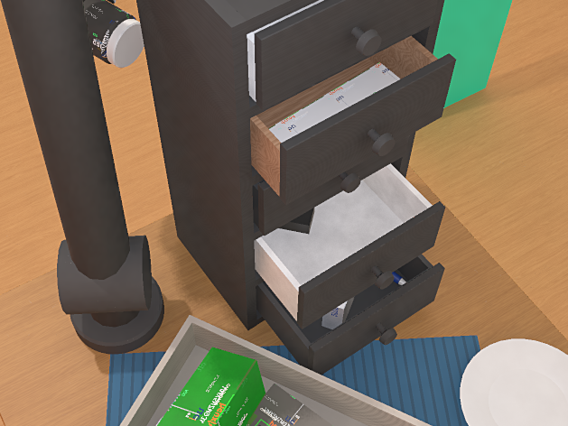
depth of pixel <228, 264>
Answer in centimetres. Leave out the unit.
113.6
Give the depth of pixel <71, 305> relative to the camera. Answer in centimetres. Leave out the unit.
110.1
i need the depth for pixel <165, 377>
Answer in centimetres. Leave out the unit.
112.8
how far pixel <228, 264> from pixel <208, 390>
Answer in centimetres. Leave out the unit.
18.9
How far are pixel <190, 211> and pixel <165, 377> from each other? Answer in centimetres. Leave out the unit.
24.0
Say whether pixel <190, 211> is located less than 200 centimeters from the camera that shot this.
yep
